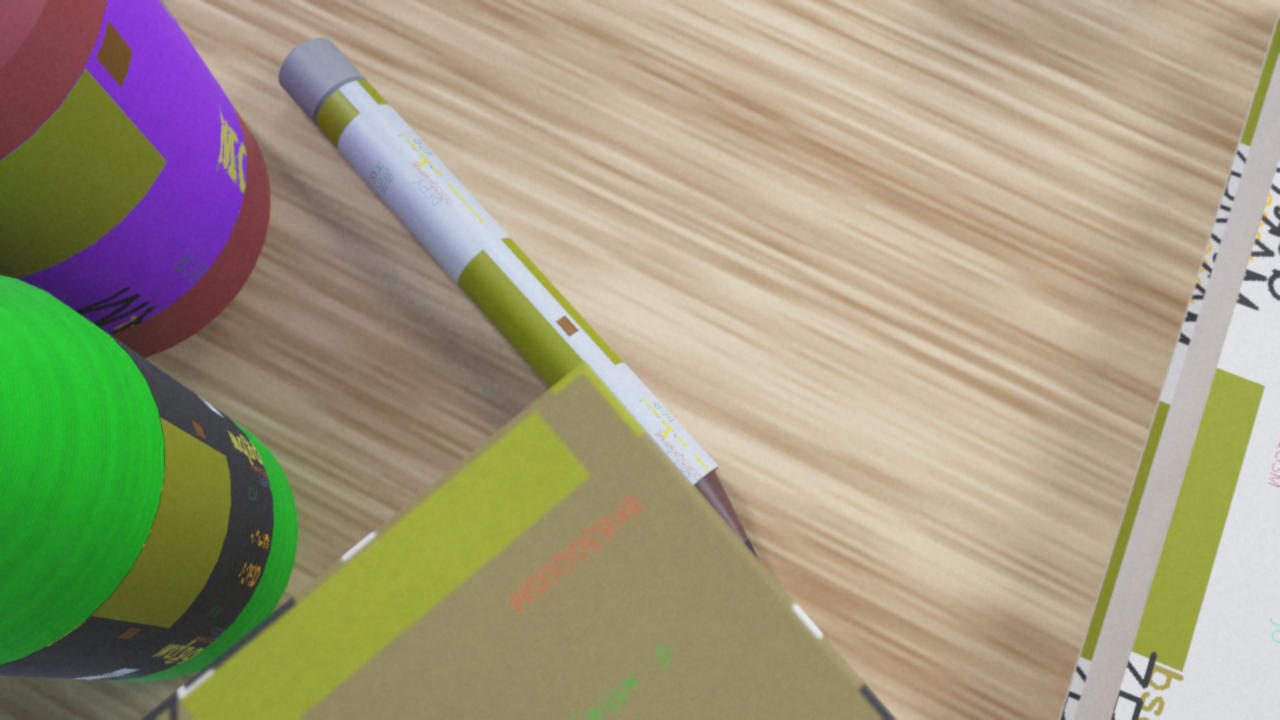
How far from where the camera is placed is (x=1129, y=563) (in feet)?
0.683

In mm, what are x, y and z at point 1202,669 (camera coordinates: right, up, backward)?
(84, -46, -186)

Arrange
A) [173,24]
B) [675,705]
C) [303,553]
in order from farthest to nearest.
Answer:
1. [303,553]
2. [173,24]
3. [675,705]

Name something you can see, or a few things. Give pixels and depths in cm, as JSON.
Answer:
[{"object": "marker", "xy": [478, 250], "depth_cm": 21.5}]

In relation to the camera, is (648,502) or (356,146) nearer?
(648,502)

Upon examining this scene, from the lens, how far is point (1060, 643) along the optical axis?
21.0 cm

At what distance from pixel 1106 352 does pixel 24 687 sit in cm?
19.5

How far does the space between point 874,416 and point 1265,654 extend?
0.071 meters

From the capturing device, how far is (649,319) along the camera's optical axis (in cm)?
22.5

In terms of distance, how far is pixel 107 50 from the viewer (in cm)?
16.1

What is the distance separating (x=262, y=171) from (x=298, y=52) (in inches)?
0.89

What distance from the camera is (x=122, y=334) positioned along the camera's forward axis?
0.210 meters

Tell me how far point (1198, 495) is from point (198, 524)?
14.8cm

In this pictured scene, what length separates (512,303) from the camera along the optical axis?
0.213 meters

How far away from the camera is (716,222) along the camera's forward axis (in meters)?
0.230

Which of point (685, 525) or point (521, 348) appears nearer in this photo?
point (685, 525)

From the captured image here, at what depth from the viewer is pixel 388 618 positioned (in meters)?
0.086

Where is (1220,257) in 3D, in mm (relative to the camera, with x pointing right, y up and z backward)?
(105, 19, -224)
